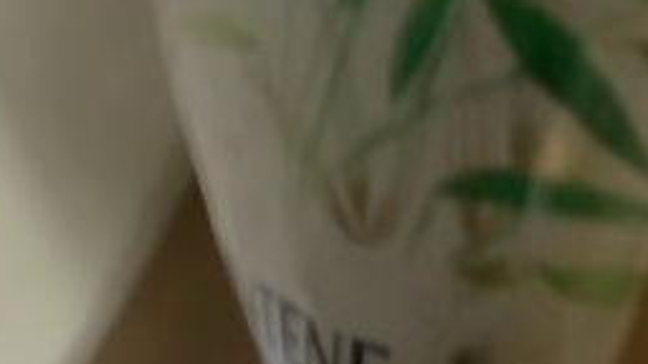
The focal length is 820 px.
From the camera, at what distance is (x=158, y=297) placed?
0.454 meters

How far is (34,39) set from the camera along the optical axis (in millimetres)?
337

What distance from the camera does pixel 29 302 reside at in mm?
453

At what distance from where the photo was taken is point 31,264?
1.419 feet

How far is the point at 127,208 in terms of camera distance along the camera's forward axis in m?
0.444

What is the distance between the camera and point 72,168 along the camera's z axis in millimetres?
400
